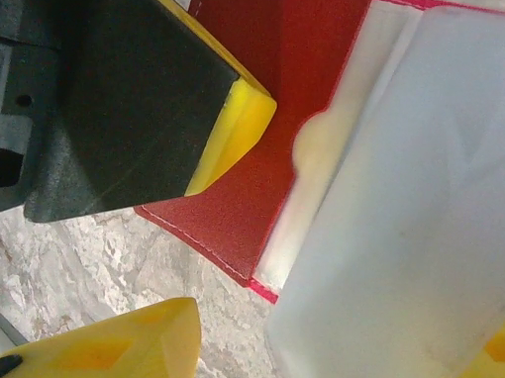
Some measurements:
Q1. how far do I still have to push forward to be even with the red card holder at (284, 14)
Give it in mm.
A1. 69 millimetres

Q2. How far left or right of the fingertips is the red card holder at (284, 14)? Give it in mm.
A2. 5 millimetres left

Q3. To aim the TCP right at the red card holder at (284, 14), is that up or down in the image?
A3. Up

